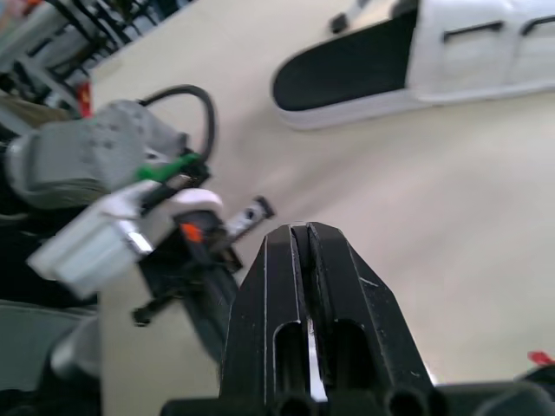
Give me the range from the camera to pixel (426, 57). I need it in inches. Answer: Around 9.1 inches.
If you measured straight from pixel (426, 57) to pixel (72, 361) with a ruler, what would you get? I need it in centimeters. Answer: Around 46.2 centimeters.
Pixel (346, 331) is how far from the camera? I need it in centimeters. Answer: Around 6.2 centimeters.
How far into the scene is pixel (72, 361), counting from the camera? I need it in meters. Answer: Around 0.381 meters.
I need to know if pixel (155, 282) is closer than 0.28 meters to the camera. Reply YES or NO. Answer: YES.
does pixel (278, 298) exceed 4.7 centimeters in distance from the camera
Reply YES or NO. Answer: YES.
